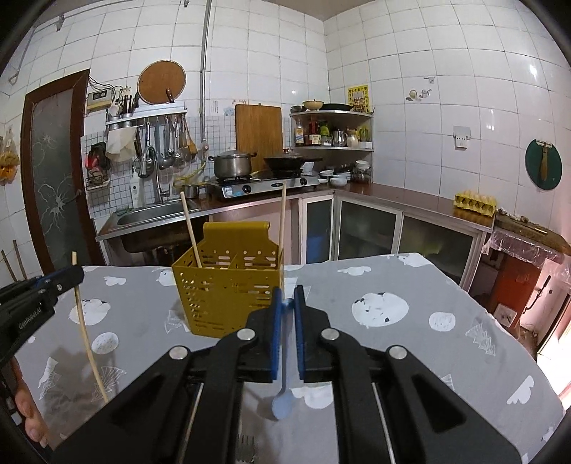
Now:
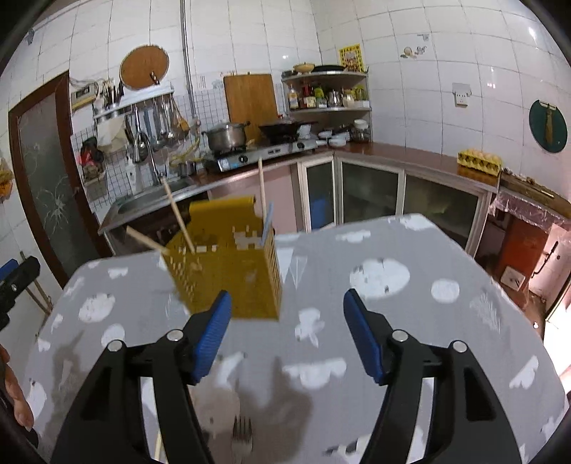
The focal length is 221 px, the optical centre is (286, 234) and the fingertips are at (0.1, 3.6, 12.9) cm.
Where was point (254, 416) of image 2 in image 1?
[256, 435]
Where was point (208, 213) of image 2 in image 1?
[222, 233]
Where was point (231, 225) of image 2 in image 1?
[242, 249]
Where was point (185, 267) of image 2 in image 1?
[193, 284]
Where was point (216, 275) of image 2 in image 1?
[223, 296]
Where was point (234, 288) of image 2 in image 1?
[241, 310]
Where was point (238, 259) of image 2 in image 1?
[247, 282]
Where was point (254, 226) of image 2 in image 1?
[266, 252]
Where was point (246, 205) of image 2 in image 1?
[261, 229]
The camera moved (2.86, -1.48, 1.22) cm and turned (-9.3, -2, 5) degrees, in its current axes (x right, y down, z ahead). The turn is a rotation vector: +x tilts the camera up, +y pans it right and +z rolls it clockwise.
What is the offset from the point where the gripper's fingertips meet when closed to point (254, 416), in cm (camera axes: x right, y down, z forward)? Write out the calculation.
In image 1: (256, 435)
Lens distortion: too large to triangulate
Depth by eye ≈ 18.3 cm
Right of the camera ≈ -3.6 cm
Down from the camera ≈ 20.7 cm
Offset = (right, down, depth) - fingertips = (-3.6, 20.7, 18.3) - (0.1, 3.6, 12.9) = (-3.7, 17.1, 5.4) cm
Would the fingertips close on that exact spot? no
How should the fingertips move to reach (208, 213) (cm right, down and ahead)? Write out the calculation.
In image 1: (222, 233)
Lens distortion: too large to triangulate
Depth by eye ≈ 31.7 cm
Right of the camera ≈ -11.7 cm
Down from the camera ≈ -3.1 cm
Offset = (right, down, depth) - fingertips = (-11.7, -3.1, 31.7) - (0.1, 3.6, 12.9) = (-11.8, -6.7, 18.8) cm
Would the fingertips close on that exact spot? no
